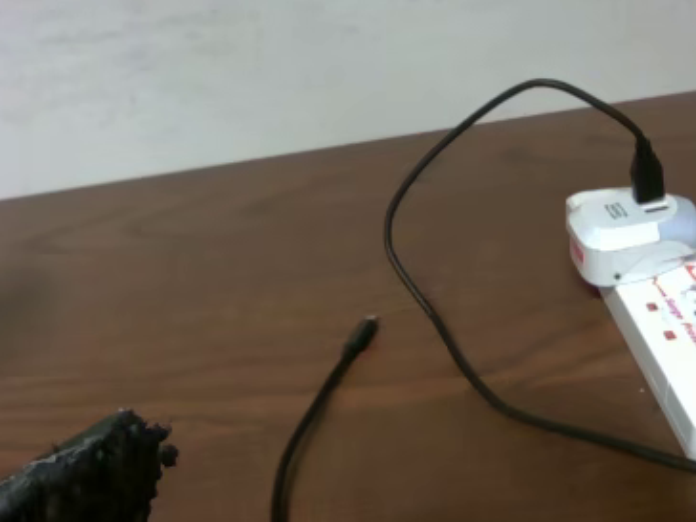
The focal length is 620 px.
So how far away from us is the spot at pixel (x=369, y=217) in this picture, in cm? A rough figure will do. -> Maybe 49 cm.
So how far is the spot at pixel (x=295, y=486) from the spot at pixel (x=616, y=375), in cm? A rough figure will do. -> About 17 cm, straight-line.
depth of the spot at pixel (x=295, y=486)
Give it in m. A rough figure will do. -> Somewhere near 0.30 m.
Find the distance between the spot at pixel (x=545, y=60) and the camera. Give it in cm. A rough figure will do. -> The depth is 56 cm.
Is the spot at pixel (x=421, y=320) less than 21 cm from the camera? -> No.
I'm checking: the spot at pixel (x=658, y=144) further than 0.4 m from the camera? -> Yes.
